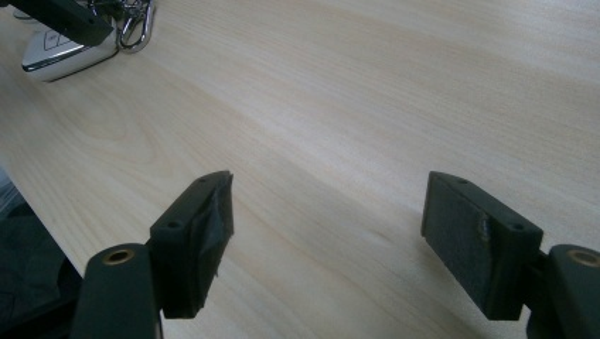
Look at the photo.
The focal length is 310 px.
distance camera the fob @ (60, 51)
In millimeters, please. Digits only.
203
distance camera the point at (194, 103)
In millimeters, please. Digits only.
176
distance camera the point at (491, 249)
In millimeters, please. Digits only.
68
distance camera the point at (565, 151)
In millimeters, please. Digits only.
117
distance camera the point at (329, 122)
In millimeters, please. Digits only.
149
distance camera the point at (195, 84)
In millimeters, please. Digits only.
181
